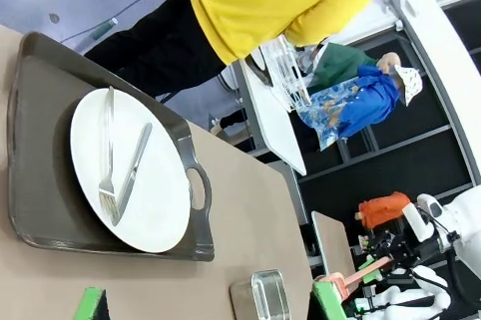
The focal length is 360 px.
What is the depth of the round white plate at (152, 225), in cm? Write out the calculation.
Actual size ≈ 24.9 cm
Edge pixels: (91, 93), (168, 248)
Size in the image = √((168 − 91)² + (248 − 93)²) = 173 px
Distance from the camera = focal length × actual size ÷ size in the image = 360 × 24.9 ÷ 173 = 51.8 cm
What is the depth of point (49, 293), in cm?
35.0
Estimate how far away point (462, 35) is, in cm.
333.1
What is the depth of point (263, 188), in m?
1.070
